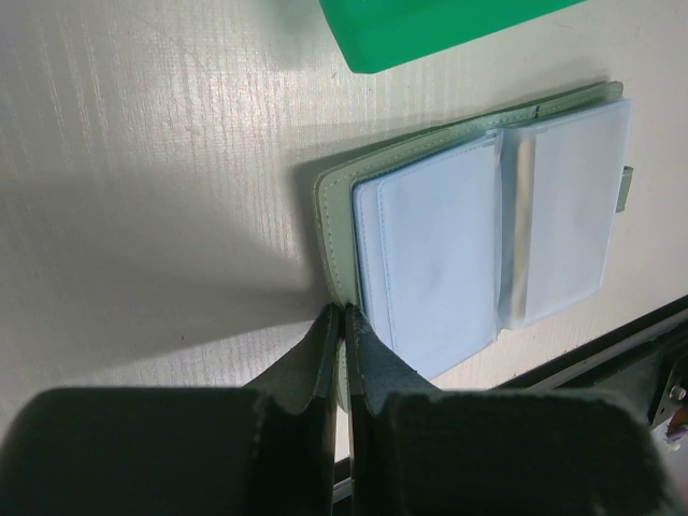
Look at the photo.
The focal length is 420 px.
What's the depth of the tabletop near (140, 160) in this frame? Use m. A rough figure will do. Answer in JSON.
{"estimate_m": 0.11}
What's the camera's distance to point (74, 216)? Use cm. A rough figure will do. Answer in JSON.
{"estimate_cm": 10}
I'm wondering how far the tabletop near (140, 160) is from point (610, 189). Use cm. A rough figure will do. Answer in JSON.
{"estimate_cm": 19}
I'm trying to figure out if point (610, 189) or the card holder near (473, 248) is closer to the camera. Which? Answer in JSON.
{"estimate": "card holder near (473, 248)"}
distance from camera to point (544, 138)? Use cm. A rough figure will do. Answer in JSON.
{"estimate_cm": 16}
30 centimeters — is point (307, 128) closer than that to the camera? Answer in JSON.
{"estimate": true}
